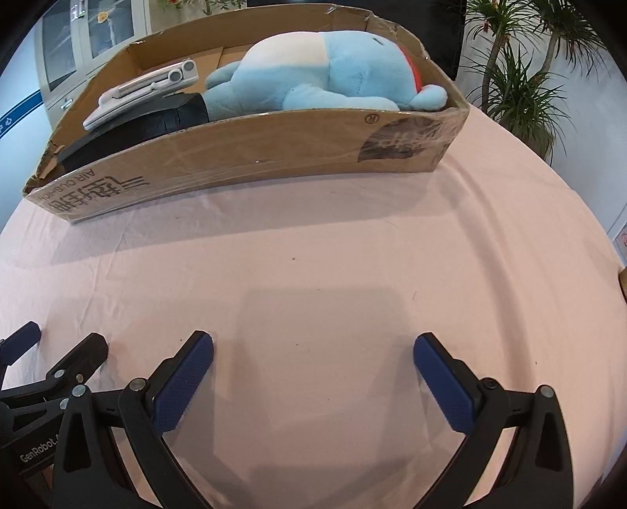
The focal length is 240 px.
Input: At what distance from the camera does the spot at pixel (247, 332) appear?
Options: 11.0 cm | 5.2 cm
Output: 11.0 cm
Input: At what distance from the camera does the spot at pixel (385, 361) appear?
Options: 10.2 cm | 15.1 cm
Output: 10.2 cm
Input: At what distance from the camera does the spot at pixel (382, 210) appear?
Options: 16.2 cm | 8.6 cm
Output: 16.2 cm
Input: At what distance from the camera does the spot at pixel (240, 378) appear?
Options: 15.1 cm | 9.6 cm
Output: 9.6 cm
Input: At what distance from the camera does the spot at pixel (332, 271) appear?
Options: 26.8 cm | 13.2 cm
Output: 13.2 cm
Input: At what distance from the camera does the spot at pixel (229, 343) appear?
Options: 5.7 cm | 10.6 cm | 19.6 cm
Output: 10.6 cm
